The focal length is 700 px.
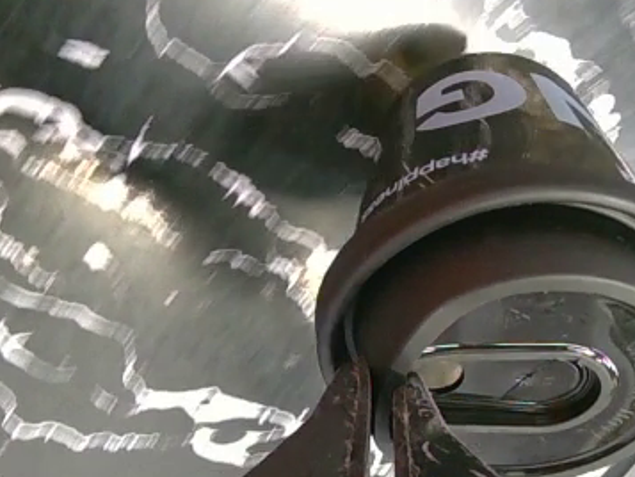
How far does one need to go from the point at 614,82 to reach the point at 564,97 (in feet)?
0.265

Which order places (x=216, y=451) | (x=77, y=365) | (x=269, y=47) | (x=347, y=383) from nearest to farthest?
1. (x=347, y=383)
2. (x=269, y=47)
3. (x=77, y=365)
4. (x=216, y=451)

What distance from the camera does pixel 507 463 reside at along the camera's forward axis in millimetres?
86

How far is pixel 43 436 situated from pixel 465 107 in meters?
0.177

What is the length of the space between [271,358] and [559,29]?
0.150 m

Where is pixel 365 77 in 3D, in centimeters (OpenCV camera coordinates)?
(1.5, -4.9, 21.9)

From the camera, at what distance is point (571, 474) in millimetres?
155

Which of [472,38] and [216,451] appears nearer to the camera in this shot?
[472,38]

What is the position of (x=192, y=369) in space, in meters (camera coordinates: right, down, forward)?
(-0.042, 0.046, 0.243)

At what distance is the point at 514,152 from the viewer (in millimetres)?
137

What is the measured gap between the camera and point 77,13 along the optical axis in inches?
7.64

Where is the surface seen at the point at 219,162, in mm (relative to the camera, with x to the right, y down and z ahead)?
(-29, -23, 218)

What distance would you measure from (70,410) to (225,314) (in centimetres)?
6.0

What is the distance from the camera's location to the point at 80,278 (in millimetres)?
221

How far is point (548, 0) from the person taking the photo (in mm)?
224

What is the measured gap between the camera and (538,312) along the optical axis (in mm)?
129

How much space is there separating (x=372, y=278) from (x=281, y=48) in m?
0.097

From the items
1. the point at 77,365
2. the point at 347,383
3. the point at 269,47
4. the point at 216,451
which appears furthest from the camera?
the point at 216,451

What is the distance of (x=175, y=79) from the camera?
206 mm

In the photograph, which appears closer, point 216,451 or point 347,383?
point 347,383

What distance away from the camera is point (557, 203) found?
0.407ft
